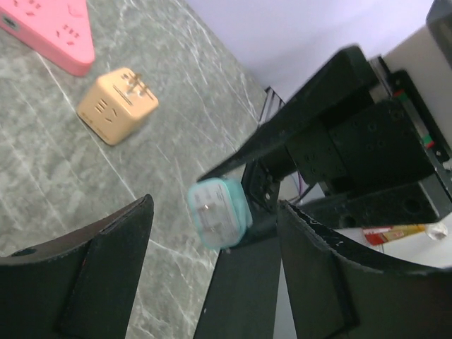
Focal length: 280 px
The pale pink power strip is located 0.287 meters from the end effector's fingertips.
